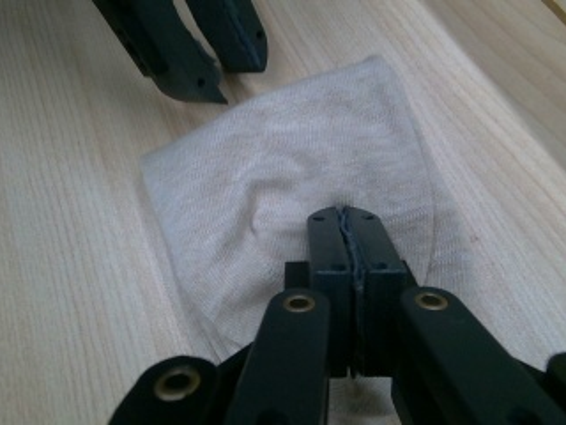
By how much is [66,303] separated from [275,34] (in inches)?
4.97

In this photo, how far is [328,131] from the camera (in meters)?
0.114

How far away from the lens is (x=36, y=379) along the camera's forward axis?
0.118 metres

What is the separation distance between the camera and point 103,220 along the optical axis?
136 mm

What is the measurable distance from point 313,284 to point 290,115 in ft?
0.207

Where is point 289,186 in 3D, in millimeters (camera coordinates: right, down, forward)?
(2, -7, 110)

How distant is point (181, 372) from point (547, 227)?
0.119 metres

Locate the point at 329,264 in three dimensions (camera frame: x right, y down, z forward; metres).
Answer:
(0.009, 0.010, 0.071)

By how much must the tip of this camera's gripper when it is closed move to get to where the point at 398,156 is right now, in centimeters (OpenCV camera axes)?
(1.9, -2.3, 0.3)

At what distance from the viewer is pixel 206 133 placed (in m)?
0.122

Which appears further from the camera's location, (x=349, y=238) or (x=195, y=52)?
(x=195, y=52)

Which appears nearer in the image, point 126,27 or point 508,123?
point 126,27

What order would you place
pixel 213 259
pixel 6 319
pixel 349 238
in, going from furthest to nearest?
pixel 6 319 > pixel 213 259 > pixel 349 238

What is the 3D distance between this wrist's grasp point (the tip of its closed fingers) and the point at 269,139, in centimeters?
3.4

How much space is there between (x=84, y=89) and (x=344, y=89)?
0.345ft

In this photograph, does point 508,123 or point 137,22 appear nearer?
point 137,22

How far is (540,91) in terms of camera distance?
0.448 feet

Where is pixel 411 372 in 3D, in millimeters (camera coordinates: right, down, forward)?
(22, 27, 63)

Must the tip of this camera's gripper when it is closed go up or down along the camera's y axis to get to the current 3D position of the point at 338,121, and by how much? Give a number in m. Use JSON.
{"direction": "up", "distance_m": 0.034}

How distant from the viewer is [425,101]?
14.0 cm

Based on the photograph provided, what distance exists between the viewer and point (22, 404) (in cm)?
11.6

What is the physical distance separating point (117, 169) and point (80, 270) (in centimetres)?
3.7

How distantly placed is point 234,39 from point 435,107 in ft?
0.248

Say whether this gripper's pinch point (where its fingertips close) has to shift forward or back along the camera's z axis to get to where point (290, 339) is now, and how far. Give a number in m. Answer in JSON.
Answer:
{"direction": "back", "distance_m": 0.055}

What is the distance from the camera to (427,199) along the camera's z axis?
4.58 inches

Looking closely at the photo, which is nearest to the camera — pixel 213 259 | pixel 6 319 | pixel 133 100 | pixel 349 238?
pixel 349 238

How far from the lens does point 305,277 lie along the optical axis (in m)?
0.077
